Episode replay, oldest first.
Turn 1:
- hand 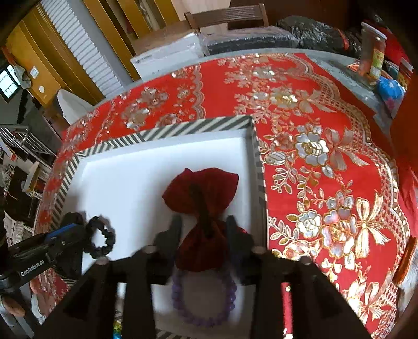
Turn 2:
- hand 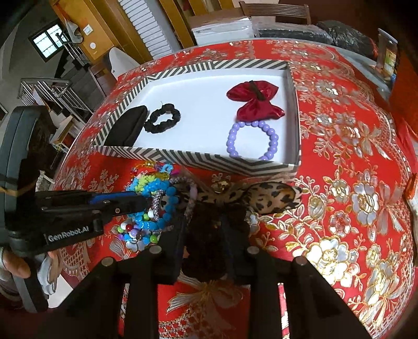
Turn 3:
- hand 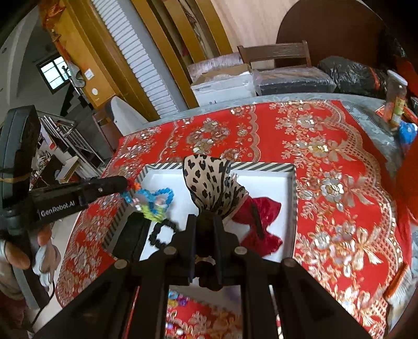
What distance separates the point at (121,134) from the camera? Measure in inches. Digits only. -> 45.1
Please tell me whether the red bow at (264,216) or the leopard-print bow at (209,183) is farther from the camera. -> red bow
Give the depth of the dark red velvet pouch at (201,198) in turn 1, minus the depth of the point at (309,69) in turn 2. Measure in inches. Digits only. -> -3.1
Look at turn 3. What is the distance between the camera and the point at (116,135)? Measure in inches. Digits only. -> 46.3
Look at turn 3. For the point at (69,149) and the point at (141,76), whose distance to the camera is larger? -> point at (69,149)
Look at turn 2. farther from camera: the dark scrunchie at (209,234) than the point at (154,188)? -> no
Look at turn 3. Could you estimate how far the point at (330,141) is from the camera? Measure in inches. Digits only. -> 10.3
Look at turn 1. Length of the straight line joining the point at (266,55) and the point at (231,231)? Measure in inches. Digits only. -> 17.1
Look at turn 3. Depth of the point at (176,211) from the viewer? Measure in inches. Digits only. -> 11.7
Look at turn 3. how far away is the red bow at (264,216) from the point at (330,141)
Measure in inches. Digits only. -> 9.6
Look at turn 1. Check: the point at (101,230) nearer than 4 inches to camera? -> no
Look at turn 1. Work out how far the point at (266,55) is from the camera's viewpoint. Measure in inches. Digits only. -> 11.7
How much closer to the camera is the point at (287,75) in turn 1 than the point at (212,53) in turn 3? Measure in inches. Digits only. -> 21.5
